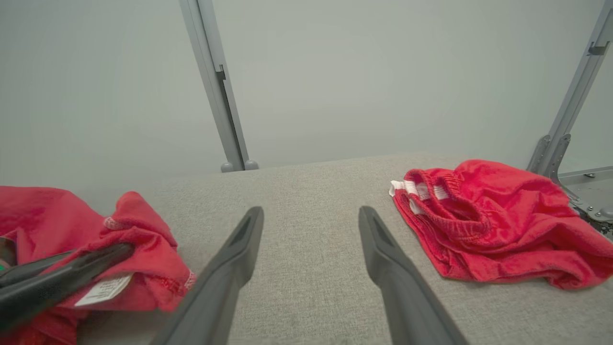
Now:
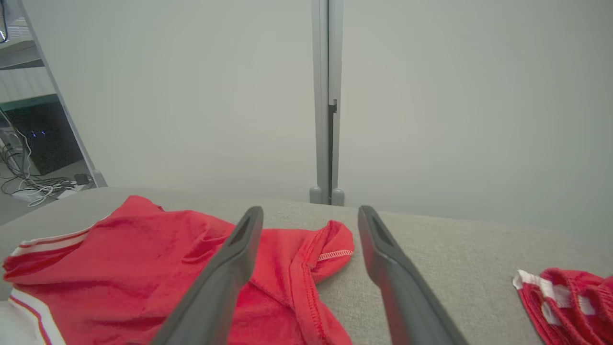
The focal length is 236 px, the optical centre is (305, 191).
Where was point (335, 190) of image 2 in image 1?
[247, 163]
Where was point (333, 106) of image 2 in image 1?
[221, 73]
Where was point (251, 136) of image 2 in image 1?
[137, 120]
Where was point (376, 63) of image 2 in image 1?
[253, 20]
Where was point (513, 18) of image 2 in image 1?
out of view
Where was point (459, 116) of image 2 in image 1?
[342, 68]
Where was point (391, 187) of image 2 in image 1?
[299, 148]
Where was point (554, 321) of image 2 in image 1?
[418, 211]
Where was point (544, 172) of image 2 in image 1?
[420, 109]
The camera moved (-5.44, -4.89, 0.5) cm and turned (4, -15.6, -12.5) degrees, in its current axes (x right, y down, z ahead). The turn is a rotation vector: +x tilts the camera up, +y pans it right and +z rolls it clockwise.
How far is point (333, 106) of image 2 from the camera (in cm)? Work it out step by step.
In image 1: (221, 73)
Lens distortion: small
Corrected for the turn = (221, 73) rotated by (-4, 15.6, 12.5) degrees = (313, 90)
Shift in x = 313 - 333 = -20 px
Pixels from centre = 313 - 305 = 8 px
Depth = (focal length * move right - pixels from centre * move ahead) / shift = (236 * (-5.44) - 8 * 0.5) / (-20) = (-1283.84 - 4) / (-20) = -1287.84 / (-20) = 64.4 cm
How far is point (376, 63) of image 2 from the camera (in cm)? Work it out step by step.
In image 1: (253, 20)
Lens distortion: small
Corrected for the turn = (253, 20) rotated by (-4, 15.6, 12.5) degrees = (353, 44)
Shift in x = 353 - 376 = -23 px
Pixels from centre = 353 - 305 = 48 px
Depth = (focal length * move right - pixels from centre * move ahead) / shift = (236 * (-5.44) - 48 * 0.5) / (-23) = (-1283.84 - 24) / (-23) = -1307.84 / (-23) = 56.9 cm
